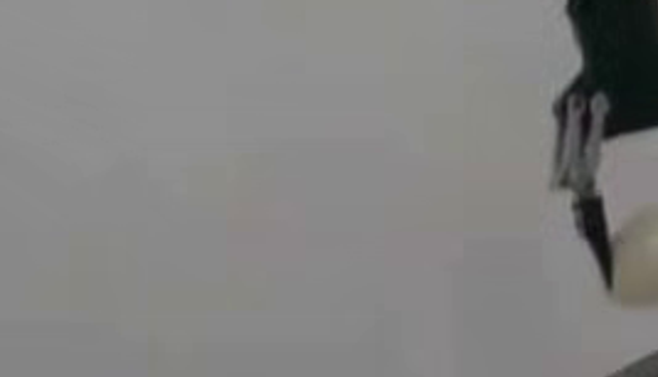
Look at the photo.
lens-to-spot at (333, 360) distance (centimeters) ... 69.4
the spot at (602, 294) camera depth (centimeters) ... 75.0
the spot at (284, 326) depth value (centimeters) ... 69.2
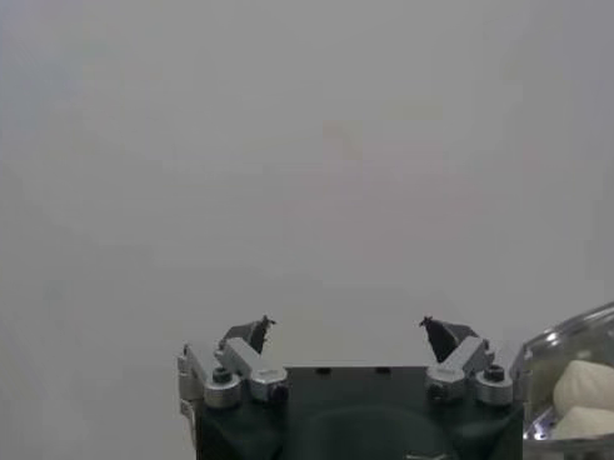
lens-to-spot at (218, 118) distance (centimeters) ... 64.4
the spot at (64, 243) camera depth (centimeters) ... 66.1
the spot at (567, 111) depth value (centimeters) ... 63.6
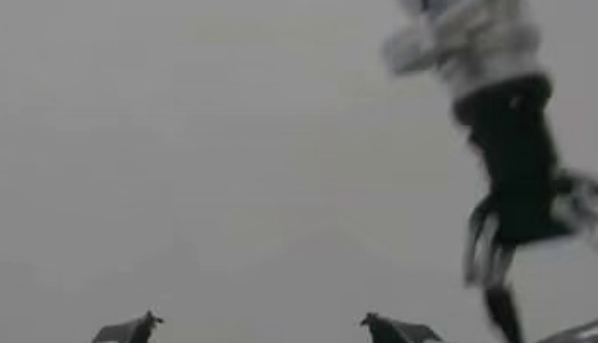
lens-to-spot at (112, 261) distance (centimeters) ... 64.6
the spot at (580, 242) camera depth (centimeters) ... 78.6
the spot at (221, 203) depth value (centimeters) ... 69.0
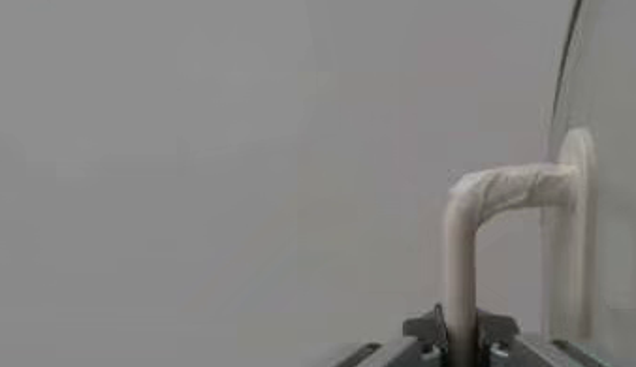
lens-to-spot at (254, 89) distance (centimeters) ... 56.9
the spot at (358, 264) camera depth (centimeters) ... 55.0
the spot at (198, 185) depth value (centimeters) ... 55.9
